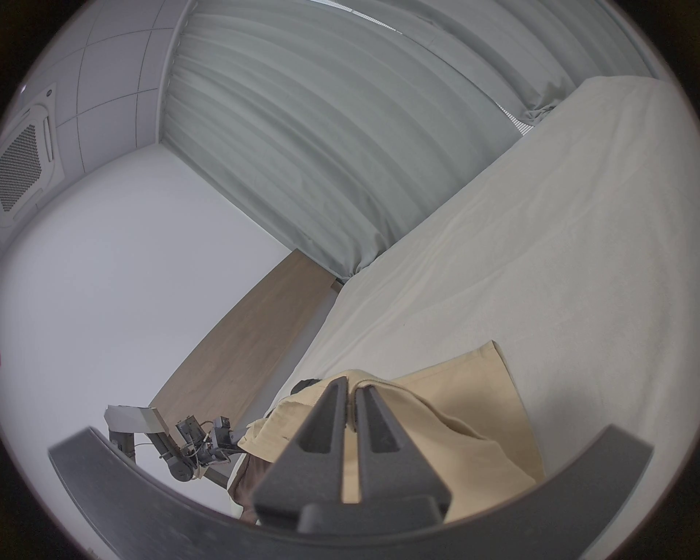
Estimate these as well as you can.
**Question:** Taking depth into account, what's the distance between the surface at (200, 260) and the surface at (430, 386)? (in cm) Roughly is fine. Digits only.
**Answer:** 138

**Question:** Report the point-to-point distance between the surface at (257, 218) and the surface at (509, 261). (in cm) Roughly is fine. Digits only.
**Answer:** 153

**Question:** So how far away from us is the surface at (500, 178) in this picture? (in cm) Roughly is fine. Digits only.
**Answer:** 49

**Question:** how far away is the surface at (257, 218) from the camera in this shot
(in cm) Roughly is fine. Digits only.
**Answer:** 134

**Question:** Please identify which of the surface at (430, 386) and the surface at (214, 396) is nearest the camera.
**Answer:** surface at (430, 386)

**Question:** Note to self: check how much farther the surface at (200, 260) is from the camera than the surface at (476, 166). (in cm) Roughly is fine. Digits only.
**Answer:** 34

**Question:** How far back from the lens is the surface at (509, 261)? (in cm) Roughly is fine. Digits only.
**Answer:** 28

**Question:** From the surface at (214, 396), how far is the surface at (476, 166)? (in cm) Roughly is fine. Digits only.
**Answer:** 167

